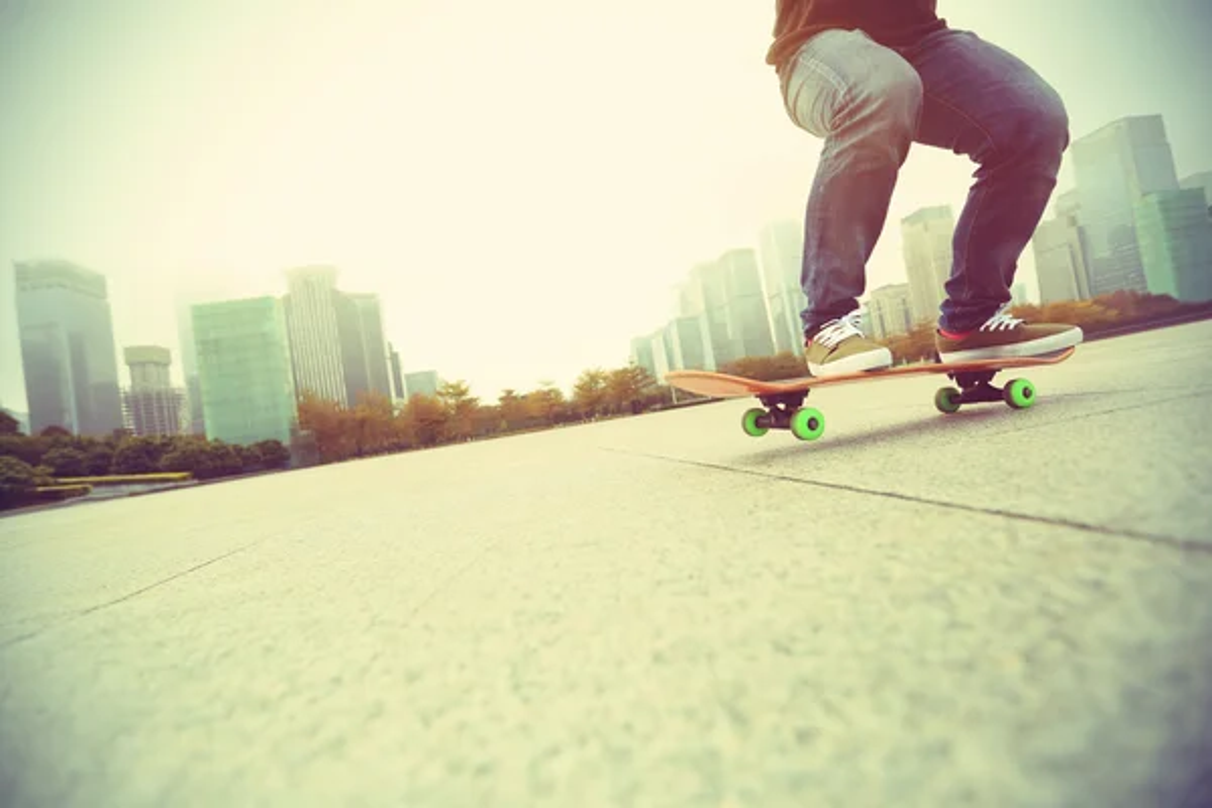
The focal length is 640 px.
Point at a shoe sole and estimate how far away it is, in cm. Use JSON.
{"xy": [1017, 348], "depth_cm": 126.0}
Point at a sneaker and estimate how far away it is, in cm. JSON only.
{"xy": [1006, 340], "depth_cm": 127.1}
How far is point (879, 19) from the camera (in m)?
1.262
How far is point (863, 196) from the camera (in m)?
1.101
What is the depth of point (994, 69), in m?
1.245
